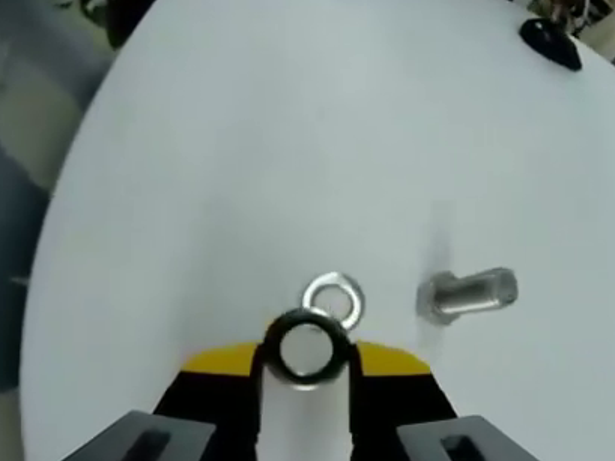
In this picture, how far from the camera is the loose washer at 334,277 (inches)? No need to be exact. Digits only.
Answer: 7
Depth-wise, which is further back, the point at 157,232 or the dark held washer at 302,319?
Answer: point at 157,232
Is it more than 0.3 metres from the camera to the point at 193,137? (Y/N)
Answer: N
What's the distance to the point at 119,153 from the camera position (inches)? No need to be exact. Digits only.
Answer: 7
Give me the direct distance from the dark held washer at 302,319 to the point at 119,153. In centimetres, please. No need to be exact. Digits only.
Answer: 17
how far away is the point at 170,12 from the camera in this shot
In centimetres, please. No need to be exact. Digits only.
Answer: 23
